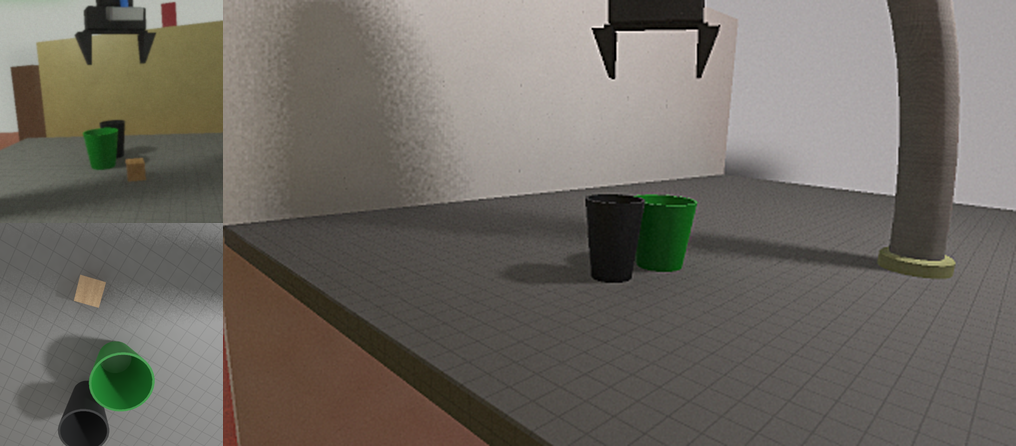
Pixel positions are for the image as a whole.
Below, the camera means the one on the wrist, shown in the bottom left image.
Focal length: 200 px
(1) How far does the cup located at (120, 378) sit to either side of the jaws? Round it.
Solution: 1 inch to the right
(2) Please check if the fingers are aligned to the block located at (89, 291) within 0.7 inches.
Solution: no
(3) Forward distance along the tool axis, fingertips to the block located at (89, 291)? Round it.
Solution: 8 inches
